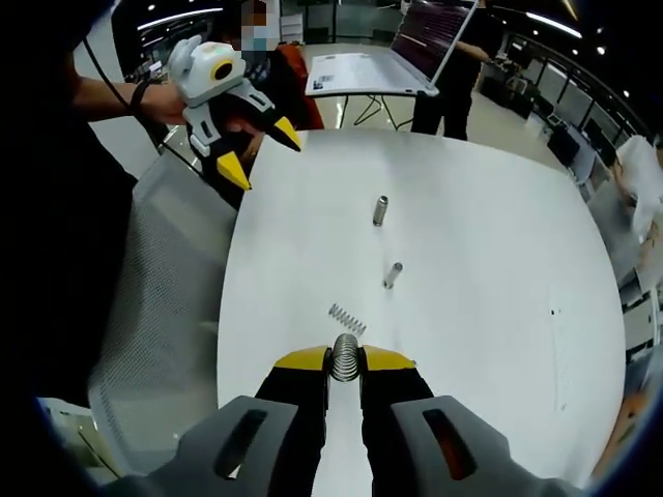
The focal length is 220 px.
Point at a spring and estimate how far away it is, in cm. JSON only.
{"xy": [337, 313], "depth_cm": 27.3}
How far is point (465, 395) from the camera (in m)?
0.22
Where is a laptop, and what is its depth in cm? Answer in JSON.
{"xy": [329, 80], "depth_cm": 34.5}
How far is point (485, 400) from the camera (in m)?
0.21
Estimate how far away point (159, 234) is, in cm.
21.4
